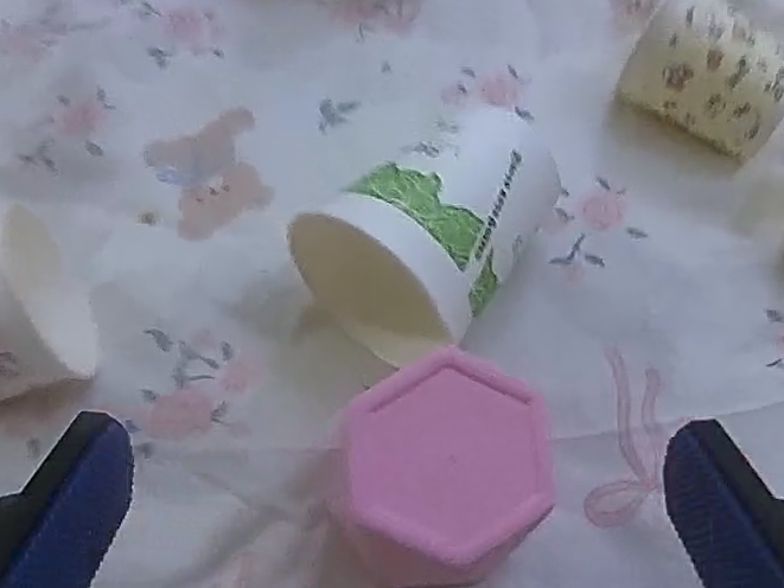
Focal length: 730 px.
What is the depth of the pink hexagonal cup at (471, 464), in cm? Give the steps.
True span ≈ 4.7 cm
Endpoints: (344, 474), (550, 458)
Apparent span = sqrt((550 - 344)^2 + (474 - 458)^2) = 207 px
Depth = focal length * true span / apparent span = 730 * 4.7 / 207 = 16.6 cm
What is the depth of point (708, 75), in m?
0.28
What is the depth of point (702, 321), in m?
0.27
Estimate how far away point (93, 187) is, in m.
0.31
